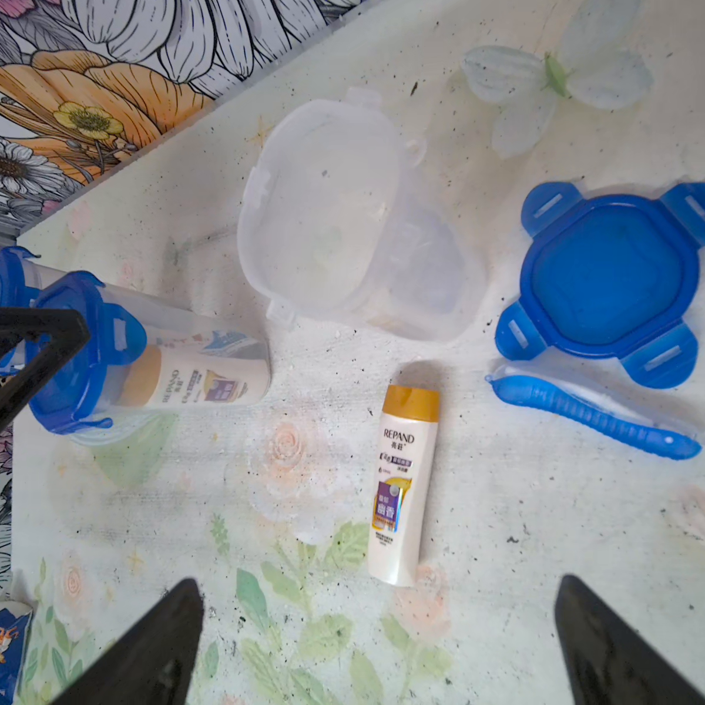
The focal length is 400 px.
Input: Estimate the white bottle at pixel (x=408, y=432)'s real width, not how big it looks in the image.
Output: Probably around 3.5 centimetres.
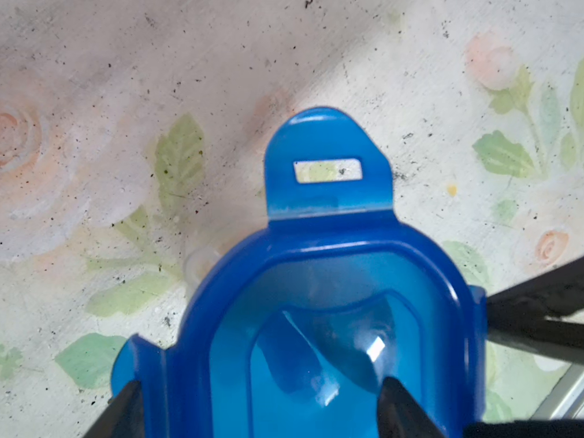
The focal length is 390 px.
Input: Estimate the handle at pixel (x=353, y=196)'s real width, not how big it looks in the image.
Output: Probably around 3.1 centimetres.
